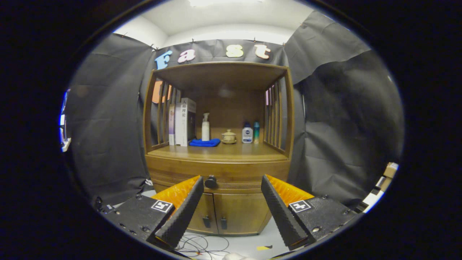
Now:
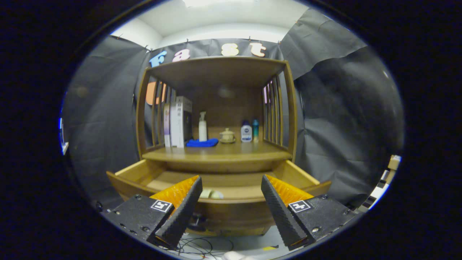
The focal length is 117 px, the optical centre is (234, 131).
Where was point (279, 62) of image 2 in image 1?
[280, 67]
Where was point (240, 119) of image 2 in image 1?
[242, 121]
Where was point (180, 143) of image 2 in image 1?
[184, 143]
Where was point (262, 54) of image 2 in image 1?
[267, 56]
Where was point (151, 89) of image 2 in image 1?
[157, 88]
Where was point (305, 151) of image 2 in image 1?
[305, 154]
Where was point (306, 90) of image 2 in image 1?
[309, 93]
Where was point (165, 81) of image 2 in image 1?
[170, 82]
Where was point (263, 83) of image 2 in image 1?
[265, 87]
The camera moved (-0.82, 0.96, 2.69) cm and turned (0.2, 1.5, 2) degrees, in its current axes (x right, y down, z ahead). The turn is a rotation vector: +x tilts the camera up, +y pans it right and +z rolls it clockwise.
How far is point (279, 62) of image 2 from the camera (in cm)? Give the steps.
Same point in image 1: (280, 67)
Lens distortion: too large to triangulate
Estimated depth ≈ 32.2 cm
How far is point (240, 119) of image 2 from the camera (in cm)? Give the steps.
Same point in image 1: (242, 121)
Lens distortion: small
Corrected for the turn = (242, 121) rotated by (-0.2, -1.5, -2) degrees = (239, 121)
Parallax in y = 121 - 119 = 2 px, too small to triangulate
Estimated depth ≈ 68.3 cm
